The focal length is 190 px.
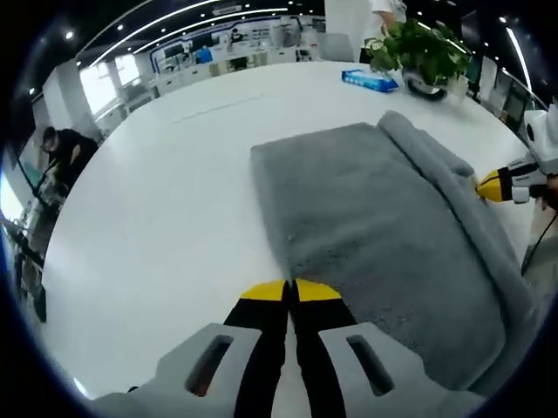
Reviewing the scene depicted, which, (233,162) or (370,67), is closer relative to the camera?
(233,162)

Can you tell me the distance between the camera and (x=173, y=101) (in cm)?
55.2

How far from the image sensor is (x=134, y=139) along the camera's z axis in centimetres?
37.0

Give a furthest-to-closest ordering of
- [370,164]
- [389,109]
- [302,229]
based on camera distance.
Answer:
[389,109]
[370,164]
[302,229]

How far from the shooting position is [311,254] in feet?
0.43

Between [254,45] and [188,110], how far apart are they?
3.09 m

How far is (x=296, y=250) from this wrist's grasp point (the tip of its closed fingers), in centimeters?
2.1

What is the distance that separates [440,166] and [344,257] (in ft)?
0.49

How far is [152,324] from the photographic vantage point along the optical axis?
103 millimetres

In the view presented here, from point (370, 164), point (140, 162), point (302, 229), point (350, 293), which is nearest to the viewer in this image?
point (350, 293)

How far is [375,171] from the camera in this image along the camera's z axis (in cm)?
16.5

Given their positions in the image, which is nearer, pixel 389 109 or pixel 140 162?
pixel 140 162

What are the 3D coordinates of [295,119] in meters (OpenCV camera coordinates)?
(0.016, -0.142, 0.295)

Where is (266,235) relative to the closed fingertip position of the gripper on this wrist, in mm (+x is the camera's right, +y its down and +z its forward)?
(-14, -22, 33)

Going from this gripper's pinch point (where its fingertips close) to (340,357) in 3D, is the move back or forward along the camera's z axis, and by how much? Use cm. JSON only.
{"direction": "back", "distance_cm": 8.2}

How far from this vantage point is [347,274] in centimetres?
11.8

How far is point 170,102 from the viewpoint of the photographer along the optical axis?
558 millimetres

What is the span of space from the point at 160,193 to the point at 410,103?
599 mm

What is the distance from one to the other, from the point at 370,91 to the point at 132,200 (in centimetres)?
59.3

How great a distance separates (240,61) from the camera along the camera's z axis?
3.67 metres

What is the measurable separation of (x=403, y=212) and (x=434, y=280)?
0.213 ft

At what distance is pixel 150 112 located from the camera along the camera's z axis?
1.750 feet

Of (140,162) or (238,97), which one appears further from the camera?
(238,97)

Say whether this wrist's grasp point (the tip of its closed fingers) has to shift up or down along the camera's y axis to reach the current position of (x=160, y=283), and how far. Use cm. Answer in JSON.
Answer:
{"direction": "down", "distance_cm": 2.4}

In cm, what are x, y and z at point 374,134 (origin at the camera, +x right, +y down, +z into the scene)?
(11.2, -8.6, 20.4)

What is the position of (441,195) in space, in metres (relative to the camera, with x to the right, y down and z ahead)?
(0.163, -0.008, 0.143)

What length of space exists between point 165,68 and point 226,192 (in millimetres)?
6428
